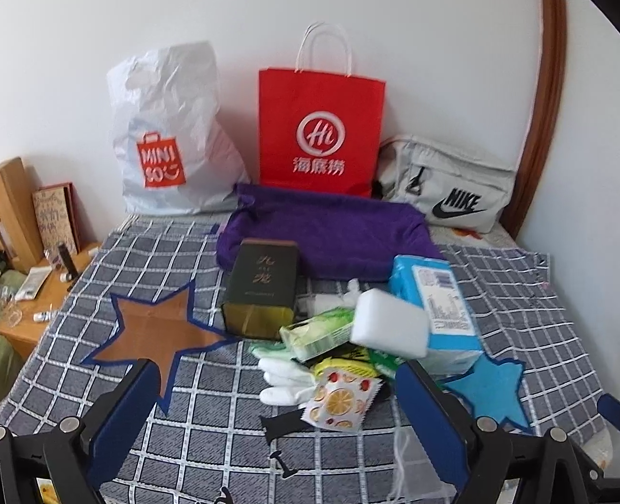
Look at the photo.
Q1. Please give distance of the surface at x=292, y=420 from the surface at x=119, y=498. Use inches. Leave out the unit.
A1. 7.6

Q2. The surface at x=69, y=87 or the surface at x=190, y=433: which one is farther away from the camera?
A2. surface at x=69, y=87

Q3. How far is the surface at x=139, y=126 from me, looking through this camera in inches? Leave out the unit.
A3. 15.6

Q4. Camera-to-surface at x=91, y=75 range in inches? Leave out the unit.
A4. 18.2

Q5. Order the surface at x=292, y=420 and the surface at x=165, y=492 by distance to the camera: which is closest?
A5. surface at x=165, y=492

Q6. 3 in: is the surface at x=119, y=498 farther than that from the camera?
A6. yes

Q7. How much is the distance from the surface at x=139, y=126 to the surface at x=190, y=433 in inches? Leave out the unit.
A7. 17.9

